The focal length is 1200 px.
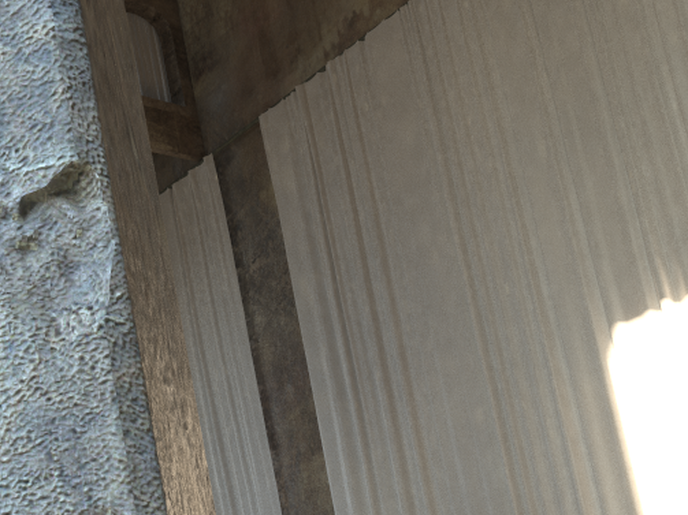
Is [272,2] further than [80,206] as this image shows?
Yes

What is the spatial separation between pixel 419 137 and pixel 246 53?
11.6 feet

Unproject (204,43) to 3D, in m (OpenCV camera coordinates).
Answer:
(-1.78, -2.71, 16.53)

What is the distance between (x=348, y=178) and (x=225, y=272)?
94.4 inches

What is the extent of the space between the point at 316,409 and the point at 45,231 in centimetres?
1305

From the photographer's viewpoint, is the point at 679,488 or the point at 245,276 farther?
the point at 245,276

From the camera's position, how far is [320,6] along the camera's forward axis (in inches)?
586

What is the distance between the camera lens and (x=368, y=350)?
13.5m

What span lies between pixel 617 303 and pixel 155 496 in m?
10.5

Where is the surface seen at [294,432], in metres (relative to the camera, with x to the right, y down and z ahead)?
(-0.60, 2.09, 14.41)

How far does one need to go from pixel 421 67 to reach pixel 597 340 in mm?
3771

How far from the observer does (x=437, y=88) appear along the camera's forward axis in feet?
42.9

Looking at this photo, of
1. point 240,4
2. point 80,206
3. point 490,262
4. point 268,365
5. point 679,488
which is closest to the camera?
point 80,206

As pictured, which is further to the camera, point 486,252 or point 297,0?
point 297,0

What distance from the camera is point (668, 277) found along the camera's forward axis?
1073cm

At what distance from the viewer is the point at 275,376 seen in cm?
1478

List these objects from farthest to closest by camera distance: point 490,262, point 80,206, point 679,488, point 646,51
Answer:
point 490,262, point 646,51, point 679,488, point 80,206

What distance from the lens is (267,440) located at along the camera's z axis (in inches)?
572

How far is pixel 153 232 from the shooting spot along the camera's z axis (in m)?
1.20

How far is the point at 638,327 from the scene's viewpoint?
1088cm

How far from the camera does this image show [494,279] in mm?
12155

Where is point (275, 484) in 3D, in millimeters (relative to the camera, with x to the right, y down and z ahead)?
(-837, 2710, 14347)

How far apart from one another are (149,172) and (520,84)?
1128 cm
